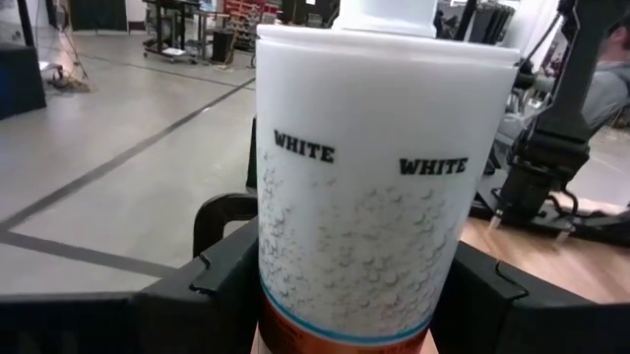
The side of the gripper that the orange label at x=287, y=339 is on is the left.
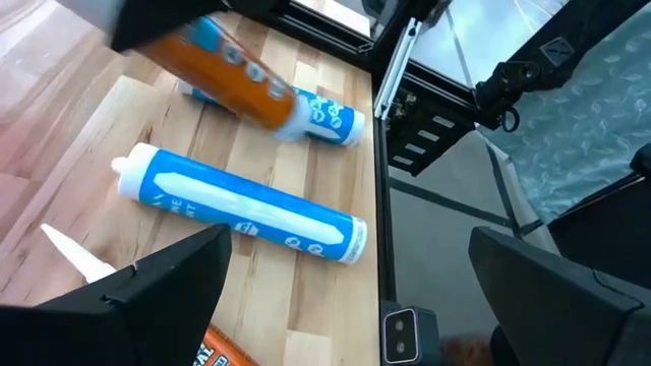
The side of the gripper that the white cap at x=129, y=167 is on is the left.
